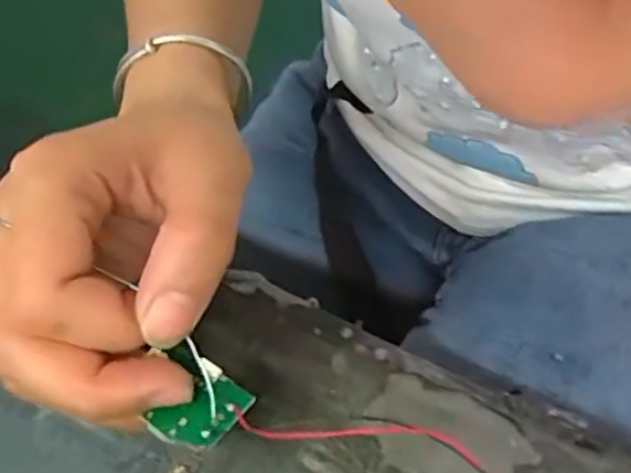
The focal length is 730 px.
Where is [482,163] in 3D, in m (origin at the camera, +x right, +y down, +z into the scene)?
(0.086, -0.037, 0.361)

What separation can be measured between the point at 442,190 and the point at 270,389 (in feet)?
0.667

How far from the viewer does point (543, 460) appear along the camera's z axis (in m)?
0.219

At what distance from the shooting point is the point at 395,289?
0.501 m

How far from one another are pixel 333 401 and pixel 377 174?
251mm

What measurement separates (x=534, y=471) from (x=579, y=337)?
4.20 inches

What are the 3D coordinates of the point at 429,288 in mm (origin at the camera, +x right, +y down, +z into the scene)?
(81, 35, 501)

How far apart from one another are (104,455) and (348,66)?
23.9cm

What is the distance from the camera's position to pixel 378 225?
0.498 meters

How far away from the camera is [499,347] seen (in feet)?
0.973

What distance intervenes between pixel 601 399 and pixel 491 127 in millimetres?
124

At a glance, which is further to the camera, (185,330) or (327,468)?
(327,468)

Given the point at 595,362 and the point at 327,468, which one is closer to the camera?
the point at 327,468

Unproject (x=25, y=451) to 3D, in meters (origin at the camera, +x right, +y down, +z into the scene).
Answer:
(-0.089, 0.067, 0.243)

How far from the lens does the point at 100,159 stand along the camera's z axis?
0.206 metres

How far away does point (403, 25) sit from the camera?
28.2 centimetres

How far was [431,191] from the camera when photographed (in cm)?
41.4

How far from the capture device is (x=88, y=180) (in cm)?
20.1

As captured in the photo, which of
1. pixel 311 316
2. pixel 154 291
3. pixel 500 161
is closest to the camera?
pixel 154 291

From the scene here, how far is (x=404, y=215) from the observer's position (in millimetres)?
458

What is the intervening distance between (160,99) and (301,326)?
3.56 inches

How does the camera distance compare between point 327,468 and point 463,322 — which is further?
point 463,322

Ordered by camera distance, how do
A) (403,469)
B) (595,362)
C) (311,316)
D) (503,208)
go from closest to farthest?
(403,469) < (311,316) < (595,362) < (503,208)
